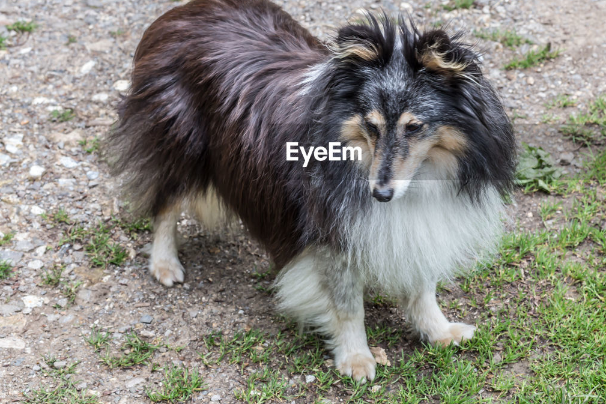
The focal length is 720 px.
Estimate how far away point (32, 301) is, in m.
3.621
